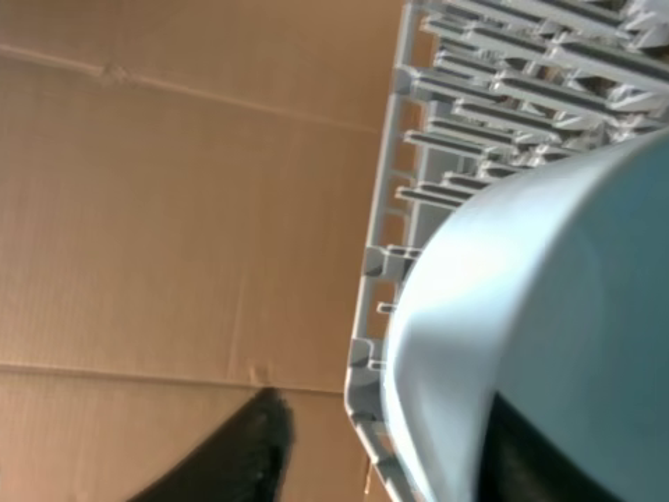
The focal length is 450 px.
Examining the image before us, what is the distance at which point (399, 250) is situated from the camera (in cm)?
46.5

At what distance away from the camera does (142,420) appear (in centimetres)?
60.8

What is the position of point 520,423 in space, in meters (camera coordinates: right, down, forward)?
(0.031, 0.029, 0.072)

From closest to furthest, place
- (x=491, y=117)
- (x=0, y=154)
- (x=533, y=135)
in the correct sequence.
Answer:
(x=491, y=117)
(x=533, y=135)
(x=0, y=154)

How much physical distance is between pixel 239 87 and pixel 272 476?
0.599 metres

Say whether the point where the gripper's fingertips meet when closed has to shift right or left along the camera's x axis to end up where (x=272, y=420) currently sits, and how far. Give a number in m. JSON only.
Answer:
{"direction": "left", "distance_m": 0.018}

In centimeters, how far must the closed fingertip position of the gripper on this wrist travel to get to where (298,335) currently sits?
55.6

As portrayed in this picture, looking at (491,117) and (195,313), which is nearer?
(491,117)

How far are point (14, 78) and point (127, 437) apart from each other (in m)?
0.462

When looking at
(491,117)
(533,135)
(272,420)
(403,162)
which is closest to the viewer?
(272,420)

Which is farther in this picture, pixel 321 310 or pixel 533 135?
pixel 321 310

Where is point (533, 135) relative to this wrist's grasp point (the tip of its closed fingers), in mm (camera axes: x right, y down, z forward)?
(149, -124, 248)

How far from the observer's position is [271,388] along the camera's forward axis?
637 millimetres

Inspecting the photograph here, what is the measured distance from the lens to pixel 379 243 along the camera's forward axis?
46.5 centimetres

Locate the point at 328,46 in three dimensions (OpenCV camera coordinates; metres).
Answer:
(-0.008, -0.286, 0.636)

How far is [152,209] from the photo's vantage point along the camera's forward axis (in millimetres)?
600

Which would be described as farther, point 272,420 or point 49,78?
point 49,78

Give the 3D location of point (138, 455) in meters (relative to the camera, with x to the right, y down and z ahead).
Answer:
(-0.255, 0.267, 0.609)

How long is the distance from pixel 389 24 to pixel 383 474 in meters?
0.594

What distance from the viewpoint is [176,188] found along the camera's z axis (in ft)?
1.985

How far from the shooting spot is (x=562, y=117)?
31.6 cm

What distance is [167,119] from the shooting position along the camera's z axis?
0.600m

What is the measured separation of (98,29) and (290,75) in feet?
0.783

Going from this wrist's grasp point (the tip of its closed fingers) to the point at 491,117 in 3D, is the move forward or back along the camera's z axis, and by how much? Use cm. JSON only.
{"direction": "forward", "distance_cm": 21.4}

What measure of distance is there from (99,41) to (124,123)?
103 millimetres

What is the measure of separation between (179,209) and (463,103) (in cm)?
42.1

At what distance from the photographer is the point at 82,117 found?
1.906 ft
